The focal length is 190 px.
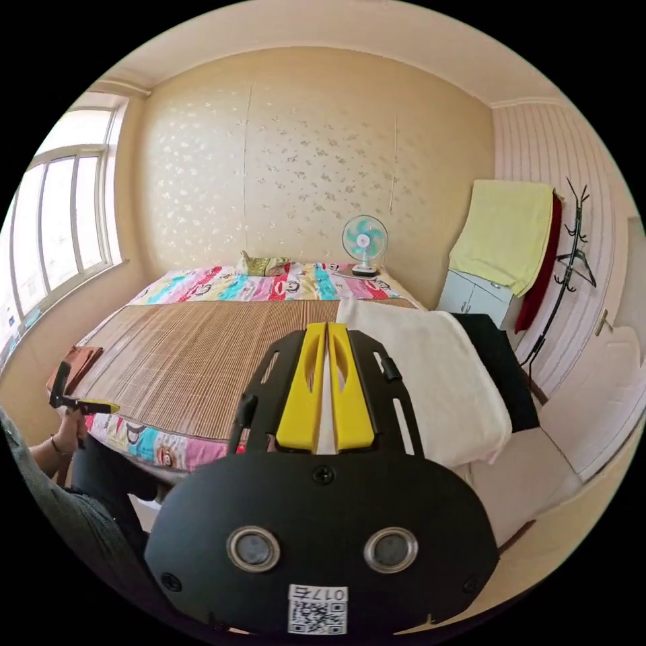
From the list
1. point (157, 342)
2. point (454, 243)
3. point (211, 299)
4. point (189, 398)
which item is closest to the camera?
point (189, 398)

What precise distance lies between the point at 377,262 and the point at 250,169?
1.607 meters

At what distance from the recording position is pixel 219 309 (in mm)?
1088

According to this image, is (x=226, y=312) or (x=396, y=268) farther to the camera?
(x=396, y=268)

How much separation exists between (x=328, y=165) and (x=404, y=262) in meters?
1.269

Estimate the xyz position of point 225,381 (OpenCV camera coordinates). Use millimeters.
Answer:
(-367, 191, 634)

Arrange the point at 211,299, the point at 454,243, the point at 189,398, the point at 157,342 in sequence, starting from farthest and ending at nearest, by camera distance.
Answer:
the point at 454,243
the point at 211,299
the point at 157,342
the point at 189,398

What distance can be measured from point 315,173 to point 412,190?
96.8 centimetres

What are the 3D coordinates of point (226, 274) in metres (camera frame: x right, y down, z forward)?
(-0.933, -0.533, 1.633)

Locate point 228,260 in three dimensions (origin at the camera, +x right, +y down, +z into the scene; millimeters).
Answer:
(-1041, -769, 1836)

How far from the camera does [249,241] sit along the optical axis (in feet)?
5.718

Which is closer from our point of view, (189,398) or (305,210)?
(189,398)

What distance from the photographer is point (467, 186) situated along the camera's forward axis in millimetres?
1347

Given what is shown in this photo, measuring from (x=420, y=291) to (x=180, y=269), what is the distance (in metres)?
2.927

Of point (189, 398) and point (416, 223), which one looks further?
point (416, 223)

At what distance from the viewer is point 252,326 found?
0.943 metres

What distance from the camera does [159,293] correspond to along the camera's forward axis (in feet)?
4.313

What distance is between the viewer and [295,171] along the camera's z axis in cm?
139.1

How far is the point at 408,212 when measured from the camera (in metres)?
1.592

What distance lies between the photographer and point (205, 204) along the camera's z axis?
1483mm

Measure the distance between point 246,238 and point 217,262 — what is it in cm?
44.3

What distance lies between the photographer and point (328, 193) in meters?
1.516

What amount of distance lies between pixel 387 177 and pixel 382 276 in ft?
3.274
